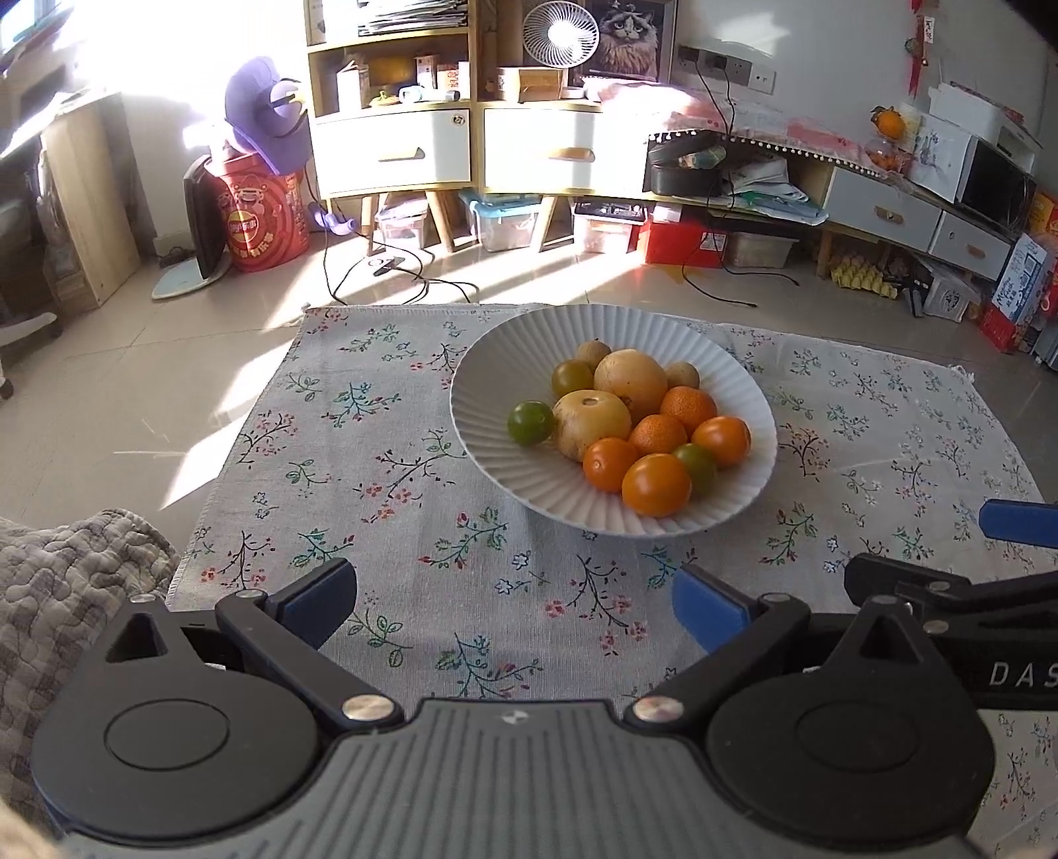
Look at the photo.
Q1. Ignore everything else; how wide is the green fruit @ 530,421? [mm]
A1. 28

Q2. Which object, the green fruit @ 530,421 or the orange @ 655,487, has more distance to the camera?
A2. green fruit

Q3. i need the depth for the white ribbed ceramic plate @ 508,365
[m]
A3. 0.335

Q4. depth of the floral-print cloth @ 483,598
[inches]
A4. 9.7

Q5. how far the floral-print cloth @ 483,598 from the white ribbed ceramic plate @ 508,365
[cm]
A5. 16.2

